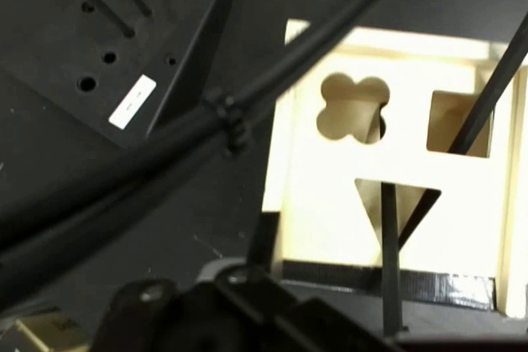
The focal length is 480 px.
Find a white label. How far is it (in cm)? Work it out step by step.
Pixel: (125, 111)
Edges: (114, 125), (150, 78)
Size in pixels = √((150 - 114)² + (125 - 78)²) = 59 px
Real size ≈ 4.3 cm
Depth = focal length · real size / size in pixels = 480 · 4.3 / 59 = 35.0 cm
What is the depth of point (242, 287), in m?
0.11
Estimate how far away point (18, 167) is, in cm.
39.1
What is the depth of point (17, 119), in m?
0.39
